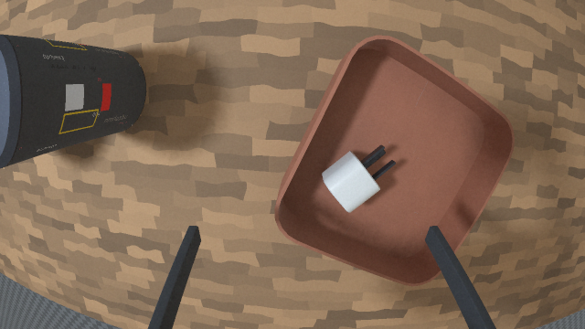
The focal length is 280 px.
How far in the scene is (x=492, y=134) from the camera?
0.577 feet

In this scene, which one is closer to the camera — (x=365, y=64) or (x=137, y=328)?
(x=365, y=64)

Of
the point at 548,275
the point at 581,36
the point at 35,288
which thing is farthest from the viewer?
the point at 35,288

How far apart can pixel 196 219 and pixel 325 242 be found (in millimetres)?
103

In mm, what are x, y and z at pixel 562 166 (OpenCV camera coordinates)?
(272, 2, 192)

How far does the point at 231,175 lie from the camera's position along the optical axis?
0.672ft

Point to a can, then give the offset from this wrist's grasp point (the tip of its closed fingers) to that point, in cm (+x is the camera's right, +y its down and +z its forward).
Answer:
(63,95), offset (-12.3, -6.5, -1.7)

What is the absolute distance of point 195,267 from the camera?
227 mm

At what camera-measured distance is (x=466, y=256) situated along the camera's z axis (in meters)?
0.22

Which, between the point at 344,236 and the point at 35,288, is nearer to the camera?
the point at 344,236

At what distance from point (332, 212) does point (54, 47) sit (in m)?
0.21

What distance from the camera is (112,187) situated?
212 millimetres

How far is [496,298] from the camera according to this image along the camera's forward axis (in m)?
0.23

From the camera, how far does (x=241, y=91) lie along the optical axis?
19.0cm

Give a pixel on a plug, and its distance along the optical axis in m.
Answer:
(355, 178), 0.166 m

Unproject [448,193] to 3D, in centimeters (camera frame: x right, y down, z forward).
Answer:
(12.3, 2.3, 19.9)

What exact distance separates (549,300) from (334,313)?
0.31m

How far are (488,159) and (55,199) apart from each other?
1.300ft

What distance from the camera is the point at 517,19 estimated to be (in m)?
0.16

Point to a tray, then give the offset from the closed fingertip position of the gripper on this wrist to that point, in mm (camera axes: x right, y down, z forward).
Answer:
(427, 149), offset (88, -43, 71)
